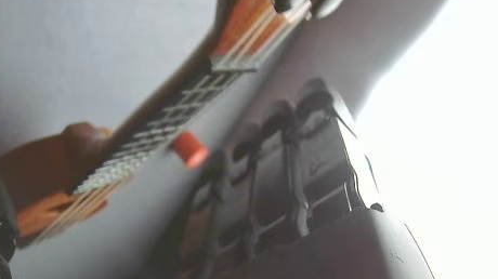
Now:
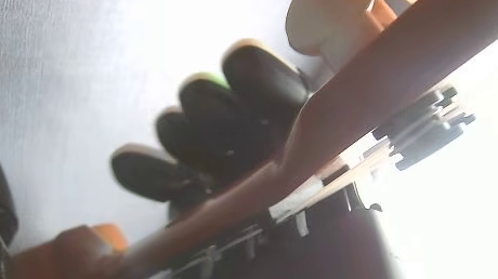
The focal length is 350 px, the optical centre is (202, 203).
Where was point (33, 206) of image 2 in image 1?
[34, 117]
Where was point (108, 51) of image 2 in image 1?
out of view
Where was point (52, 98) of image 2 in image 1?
[53, 13]
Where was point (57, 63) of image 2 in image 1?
out of view
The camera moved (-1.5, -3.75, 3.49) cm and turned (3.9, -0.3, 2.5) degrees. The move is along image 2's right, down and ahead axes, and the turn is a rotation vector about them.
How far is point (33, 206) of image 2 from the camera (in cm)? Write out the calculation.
In image 1: (34, 117)
Lens distortion: small
Without the rotation = (34, 117) rotated by (-3.9, 0.3, -2.5) degrees = (35, 149)
Parallax in y = 149 − 206 = -57 px
Pixels from centre = 149 − 203 = -54 px
Depth = (focal length × move down − pixels from centre × move ahead) ÷ parallax = (350 × (-3.75) − (-54) × 3.49) ÷ (-57) = (-1312.5 − (-188.46)) ÷ (-57) = -1124.04 ÷ (-57) = 19.7 cm
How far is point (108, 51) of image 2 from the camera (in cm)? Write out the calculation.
In image 1: out of view, so can't triangulate
Depth ≈ 15.9 cm
